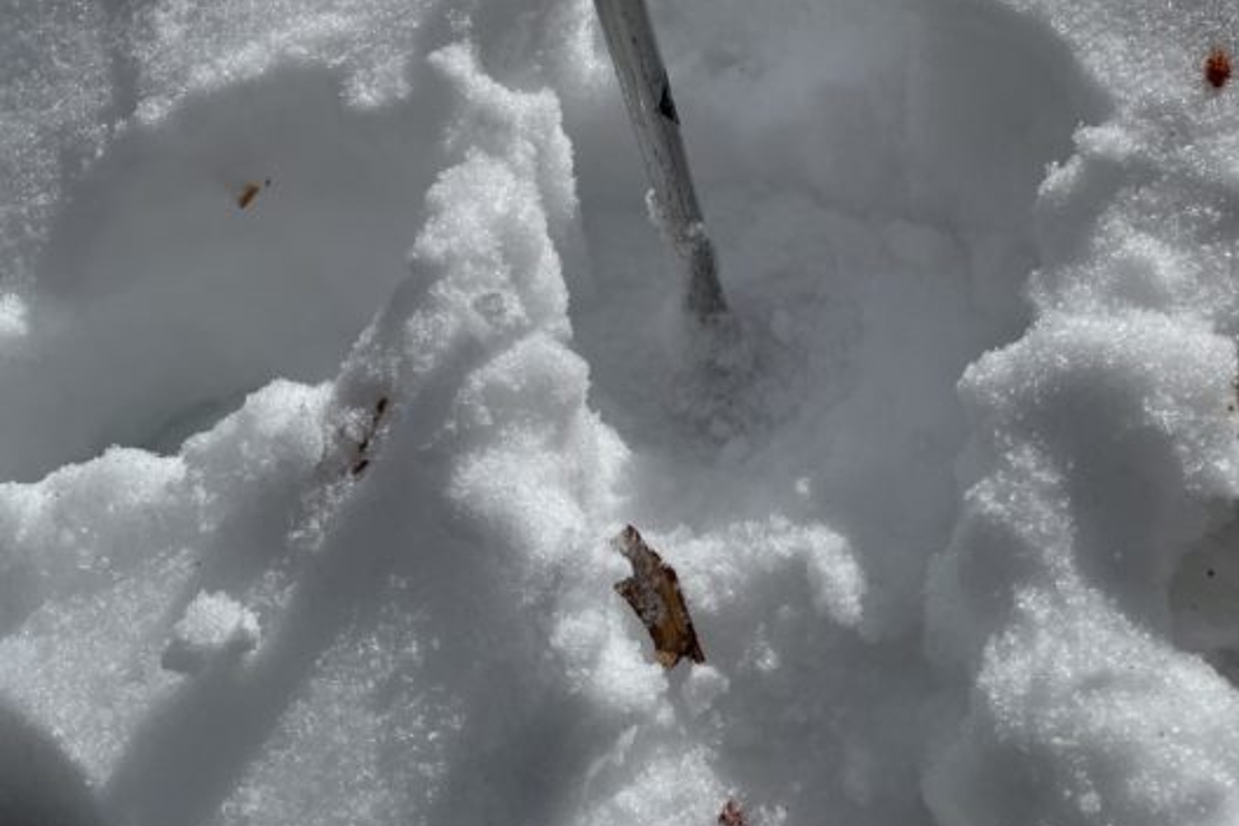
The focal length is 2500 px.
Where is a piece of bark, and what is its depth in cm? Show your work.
Position in the image: (658, 601)
Edge pixels: (625, 529), (686, 660)
Apparent size = √((686 - 625)² + (660 - 529)²) = 145 px
Actual size ≈ 4.7 cm
Depth = focal length × actual size / apparent size = 2500 × 4.7 / 145 = 81.0 cm
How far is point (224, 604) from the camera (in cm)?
82.2
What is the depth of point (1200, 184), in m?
0.82
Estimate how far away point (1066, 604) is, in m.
0.77
